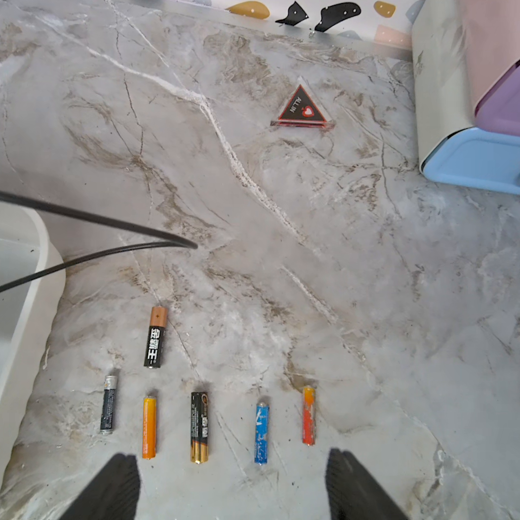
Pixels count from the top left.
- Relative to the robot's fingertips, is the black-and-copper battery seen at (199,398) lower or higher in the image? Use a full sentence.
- In the image, the black-and-copper battery seen at (199,398) appears higher than the robot's fingertips.
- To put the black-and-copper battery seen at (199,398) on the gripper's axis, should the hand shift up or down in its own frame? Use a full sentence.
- In the tool frame, pointing straight at the black-and-copper battery seen at (199,398) requires the gripper to move down.
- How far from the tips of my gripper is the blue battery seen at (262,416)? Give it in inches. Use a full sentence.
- From the fingertips, the distance to the blue battery seen at (262,416) comes to 7.3 inches.
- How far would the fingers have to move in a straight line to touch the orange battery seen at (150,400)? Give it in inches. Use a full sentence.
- The distance from the fingertips to the orange battery seen at (150,400) is 7.5 inches.
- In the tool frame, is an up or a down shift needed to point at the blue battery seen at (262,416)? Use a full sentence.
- In the tool frame, pointing straight at the blue battery seen at (262,416) requires the gripper to move down.
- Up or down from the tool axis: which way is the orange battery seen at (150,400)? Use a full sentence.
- To aim directly at the orange battery seen at (150,400), the end effector must shift, in its own frame, down.
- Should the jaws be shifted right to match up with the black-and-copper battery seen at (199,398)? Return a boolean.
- False
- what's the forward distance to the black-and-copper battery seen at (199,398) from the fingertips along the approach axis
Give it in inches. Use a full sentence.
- Only counting the approach direction, the black-and-copper battery seen at (199,398) is forward of the fingertip plane by 5.4 inches.
